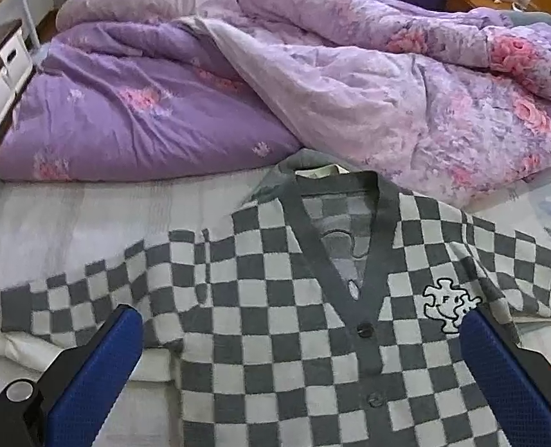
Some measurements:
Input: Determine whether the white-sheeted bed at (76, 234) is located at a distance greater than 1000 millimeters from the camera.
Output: no
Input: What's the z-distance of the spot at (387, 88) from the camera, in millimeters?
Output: 806 millimeters from the camera.
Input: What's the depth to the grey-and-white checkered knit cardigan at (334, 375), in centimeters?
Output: Maybe 55.4 centimeters.
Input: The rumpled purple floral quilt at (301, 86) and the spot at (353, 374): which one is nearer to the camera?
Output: The spot at (353, 374) is closest.
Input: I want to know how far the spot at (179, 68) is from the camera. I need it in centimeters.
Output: About 94.5 centimeters.
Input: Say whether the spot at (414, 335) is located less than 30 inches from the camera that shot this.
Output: yes
